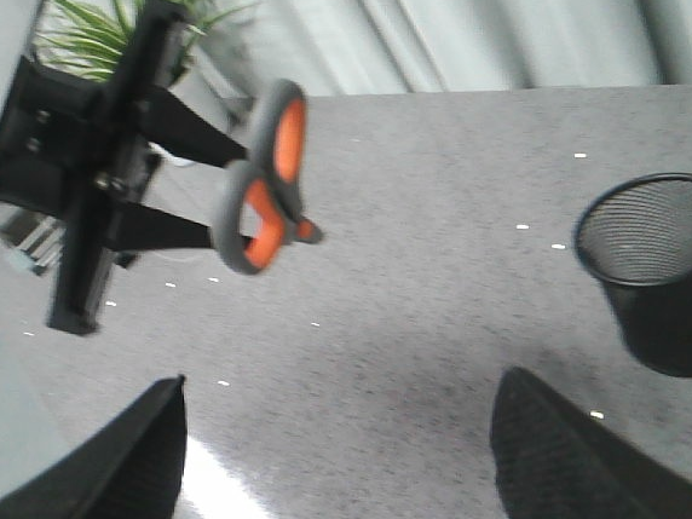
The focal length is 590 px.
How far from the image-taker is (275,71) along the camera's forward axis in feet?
3.355

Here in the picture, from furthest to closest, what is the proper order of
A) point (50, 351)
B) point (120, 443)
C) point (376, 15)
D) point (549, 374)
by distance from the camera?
point (50, 351)
point (376, 15)
point (549, 374)
point (120, 443)

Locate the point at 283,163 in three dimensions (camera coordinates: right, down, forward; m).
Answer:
(-0.025, -0.038, 0.235)

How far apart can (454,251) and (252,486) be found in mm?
277

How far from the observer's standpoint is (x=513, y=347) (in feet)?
1.494

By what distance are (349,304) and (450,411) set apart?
0.598ft

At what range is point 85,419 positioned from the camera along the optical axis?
28.12 inches

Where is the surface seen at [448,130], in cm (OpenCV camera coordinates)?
(12.4, -15.7, 71.8)

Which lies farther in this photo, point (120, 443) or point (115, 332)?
point (115, 332)

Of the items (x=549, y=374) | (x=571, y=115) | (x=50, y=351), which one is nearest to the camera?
(x=549, y=374)

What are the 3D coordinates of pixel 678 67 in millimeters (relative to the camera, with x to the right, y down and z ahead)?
(306, -177, 550)

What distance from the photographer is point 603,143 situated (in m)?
0.557

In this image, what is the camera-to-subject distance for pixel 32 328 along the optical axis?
996mm

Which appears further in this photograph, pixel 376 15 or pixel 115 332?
pixel 115 332

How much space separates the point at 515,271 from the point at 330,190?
329 mm

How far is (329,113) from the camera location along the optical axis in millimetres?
941

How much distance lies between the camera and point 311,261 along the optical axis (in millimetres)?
685

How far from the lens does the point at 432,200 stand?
0.641 m

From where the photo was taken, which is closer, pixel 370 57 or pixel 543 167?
pixel 543 167

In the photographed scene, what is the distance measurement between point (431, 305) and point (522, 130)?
0.237 m

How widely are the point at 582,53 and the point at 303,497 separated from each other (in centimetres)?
49.0

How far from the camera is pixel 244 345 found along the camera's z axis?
0.644 meters

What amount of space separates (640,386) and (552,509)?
337 millimetres
